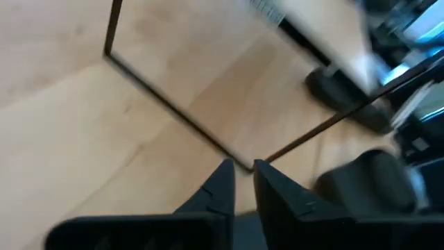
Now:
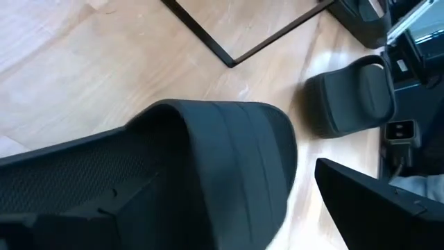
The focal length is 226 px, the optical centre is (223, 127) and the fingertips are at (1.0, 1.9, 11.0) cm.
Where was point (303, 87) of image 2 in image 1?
[317, 182]
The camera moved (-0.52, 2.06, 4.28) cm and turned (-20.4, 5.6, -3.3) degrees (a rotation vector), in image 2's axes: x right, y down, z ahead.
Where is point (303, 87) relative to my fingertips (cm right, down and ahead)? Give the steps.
Same point in image 1: (317, 182)
Lens distortion: small, but the parallax is too slight for a reliable depth
Depth ≈ 30.1 cm
Right of the camera = (x - centre x) · depth / focal length = (303 - 223) · 30.1 / 226 = 10.7 cm
Down from the camera = (y - centre y) · depth / focal length = (87 - 127) · 30.1 / 226 = -5.3 cm
Offset = (right, down, depth) - fingertips = (10.7, -5.3, 30.1) - (1.0, 1.9, 11.0) = (9.7, -7.2, 19.1) cm
Would the fingertips close on that exact spot? no
